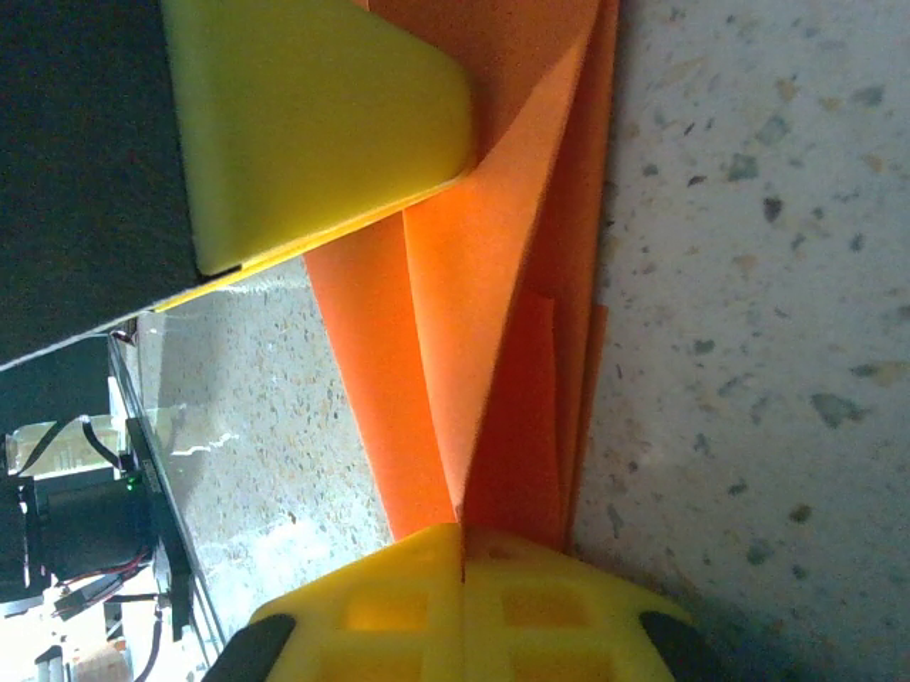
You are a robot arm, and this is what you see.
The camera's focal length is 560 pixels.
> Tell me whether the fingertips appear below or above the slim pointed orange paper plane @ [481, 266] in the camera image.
In the camera image, the fingertips are below the slim pointed orange paper plane @ [481, 266].
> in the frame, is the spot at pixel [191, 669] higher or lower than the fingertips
In the frame, the spot at pixel [191, 669] appears lower than the fingertips.
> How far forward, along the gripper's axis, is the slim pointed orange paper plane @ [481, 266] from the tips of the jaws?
About 16 millimetres, forward only.
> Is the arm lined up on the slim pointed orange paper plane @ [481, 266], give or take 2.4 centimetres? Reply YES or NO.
NO
